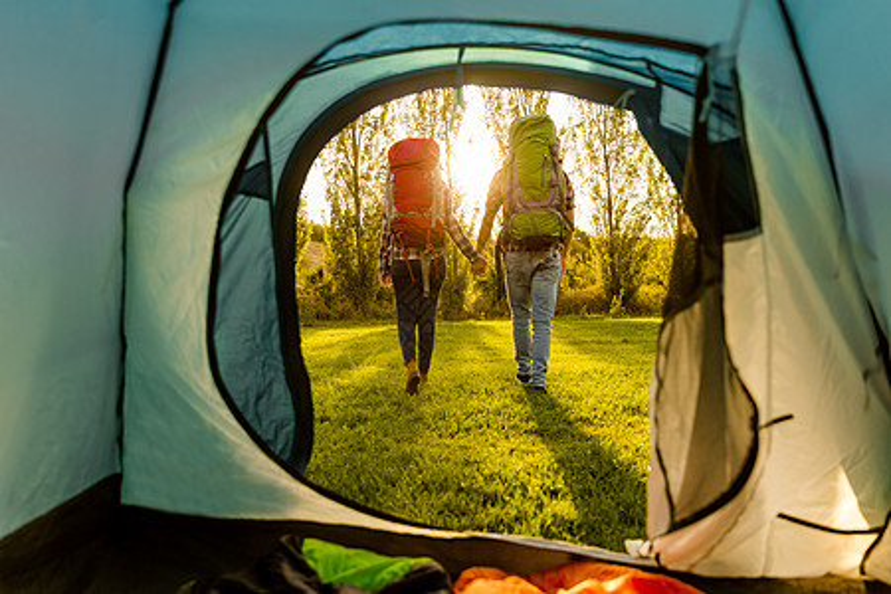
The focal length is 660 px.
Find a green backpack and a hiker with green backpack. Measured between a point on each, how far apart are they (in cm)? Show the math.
Green backpack: at (533, 183), depth: about 426.3 cm
Hiker with green backpack: at (531, 238), depth: about 428.6 cm
Gap in the image plane: about 35.5 cm
Depth gap = 428.6 - 426.3 = 2.3 cm
Distance = sqrt(gap in the image plane^2 + depth gap^2) = sqrt(35.5^2 + 2.3^2) = 35.6 cm
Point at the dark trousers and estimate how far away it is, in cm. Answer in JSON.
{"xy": [416, 307], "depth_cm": 440.8}
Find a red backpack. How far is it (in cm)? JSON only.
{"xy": [416, 193], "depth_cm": 424.6}
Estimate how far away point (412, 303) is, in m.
4.399
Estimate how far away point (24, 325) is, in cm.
228.1
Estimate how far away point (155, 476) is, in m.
2.666
